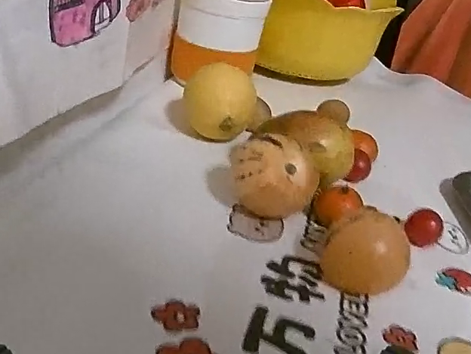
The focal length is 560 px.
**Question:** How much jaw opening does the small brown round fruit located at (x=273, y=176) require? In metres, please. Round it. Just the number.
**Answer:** 0.05

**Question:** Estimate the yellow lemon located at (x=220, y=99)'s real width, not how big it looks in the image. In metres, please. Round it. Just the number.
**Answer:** 0.05

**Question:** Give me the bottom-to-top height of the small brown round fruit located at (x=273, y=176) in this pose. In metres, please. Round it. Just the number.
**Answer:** 0.04

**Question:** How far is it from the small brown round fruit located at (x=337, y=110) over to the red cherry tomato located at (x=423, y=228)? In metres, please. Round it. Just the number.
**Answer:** 0.18

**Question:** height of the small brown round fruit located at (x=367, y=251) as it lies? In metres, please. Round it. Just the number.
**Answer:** 0.03

